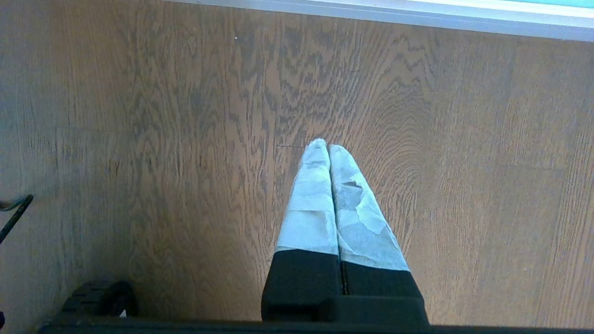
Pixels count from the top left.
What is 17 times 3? It's 51
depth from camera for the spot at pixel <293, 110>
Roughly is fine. around 21 inches
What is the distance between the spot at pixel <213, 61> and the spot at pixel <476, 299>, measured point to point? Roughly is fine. around 27 inches
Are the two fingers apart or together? The two fingers are together.
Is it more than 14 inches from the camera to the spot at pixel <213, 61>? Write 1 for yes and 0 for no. 1
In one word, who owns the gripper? Unknown
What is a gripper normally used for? Grasping and holding objects
